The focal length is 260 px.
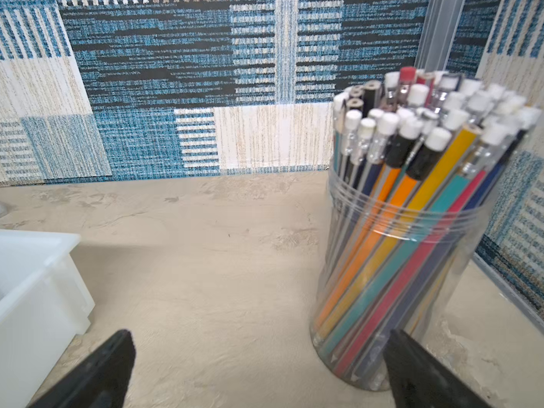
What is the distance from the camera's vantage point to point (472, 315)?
0.25 m

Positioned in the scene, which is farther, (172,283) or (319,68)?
(319,68)

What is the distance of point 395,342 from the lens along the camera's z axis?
0.09m

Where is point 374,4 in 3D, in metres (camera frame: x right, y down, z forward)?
(0.155, -0.285, 0.397)

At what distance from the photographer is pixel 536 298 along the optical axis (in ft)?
0.99

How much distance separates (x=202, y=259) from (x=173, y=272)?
0.113ft

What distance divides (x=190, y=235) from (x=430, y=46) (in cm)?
45.3

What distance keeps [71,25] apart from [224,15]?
232mm

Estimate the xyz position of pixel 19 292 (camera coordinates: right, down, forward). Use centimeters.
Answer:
(-16.6, 5.4, 16.2)

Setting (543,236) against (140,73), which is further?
(140,73)

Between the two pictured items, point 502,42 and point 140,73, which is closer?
point 502,42

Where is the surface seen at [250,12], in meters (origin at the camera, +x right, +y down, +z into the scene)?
(-0.034, -0.273, 0.389)

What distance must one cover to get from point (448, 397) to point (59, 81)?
0.57m

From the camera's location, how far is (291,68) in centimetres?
43.1

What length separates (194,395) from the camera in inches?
7.46

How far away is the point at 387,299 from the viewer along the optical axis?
0.496 ft

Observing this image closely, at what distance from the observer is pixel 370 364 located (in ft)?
0.59

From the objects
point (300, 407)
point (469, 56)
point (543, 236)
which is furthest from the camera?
point (469, 56)

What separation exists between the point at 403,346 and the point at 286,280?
0.19 meters

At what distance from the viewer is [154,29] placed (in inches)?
15.26

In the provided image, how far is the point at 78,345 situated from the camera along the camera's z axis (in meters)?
0.22

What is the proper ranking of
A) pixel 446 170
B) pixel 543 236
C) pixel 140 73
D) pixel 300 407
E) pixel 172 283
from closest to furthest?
pixel 446 170, pixel 300 407, pixel 172 283, pixel 543 236, pixel 140 73

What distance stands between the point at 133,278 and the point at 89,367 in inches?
8.96
